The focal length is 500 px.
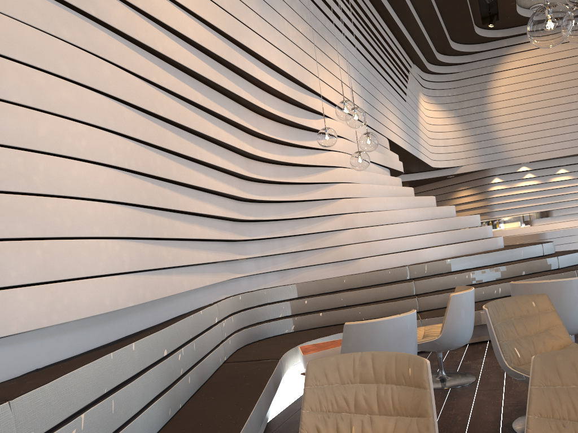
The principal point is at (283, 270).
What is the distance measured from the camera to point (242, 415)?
282 cm

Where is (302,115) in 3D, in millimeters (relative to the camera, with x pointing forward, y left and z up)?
(5068, -200, 1580)

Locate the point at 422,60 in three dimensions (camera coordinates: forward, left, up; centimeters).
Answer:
(1139, -319, 482)

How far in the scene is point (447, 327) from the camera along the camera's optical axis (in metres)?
3.92

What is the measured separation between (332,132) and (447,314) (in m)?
1.73

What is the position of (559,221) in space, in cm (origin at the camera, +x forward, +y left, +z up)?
(1351, -749, 132)

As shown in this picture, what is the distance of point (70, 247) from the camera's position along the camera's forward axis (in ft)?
7.08

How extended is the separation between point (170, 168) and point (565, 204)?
13.2 meters

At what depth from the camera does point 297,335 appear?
5.29m

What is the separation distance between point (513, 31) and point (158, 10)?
1189 centimetres

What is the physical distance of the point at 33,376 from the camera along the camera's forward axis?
191 cm

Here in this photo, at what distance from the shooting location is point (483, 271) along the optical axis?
6154mm

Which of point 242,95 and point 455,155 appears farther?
point 455,155

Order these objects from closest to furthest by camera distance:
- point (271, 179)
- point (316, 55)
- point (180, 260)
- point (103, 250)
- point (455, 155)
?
point (103, 250) → point (180, 260) → point (271, 179) → point (316, 55) → point (455, 155)

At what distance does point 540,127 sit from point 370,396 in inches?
492

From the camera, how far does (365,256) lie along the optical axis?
5902 millimetres

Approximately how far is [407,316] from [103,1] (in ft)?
8.10

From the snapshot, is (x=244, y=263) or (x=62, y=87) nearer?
(x=62, y=87)

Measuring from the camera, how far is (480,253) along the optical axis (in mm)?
6449

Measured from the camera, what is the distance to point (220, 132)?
3784mm

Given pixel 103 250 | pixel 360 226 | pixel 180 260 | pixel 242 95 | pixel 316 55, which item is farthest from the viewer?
pixel 360 226

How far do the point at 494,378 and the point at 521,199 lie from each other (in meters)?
10.5

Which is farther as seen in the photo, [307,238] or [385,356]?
[307,238]
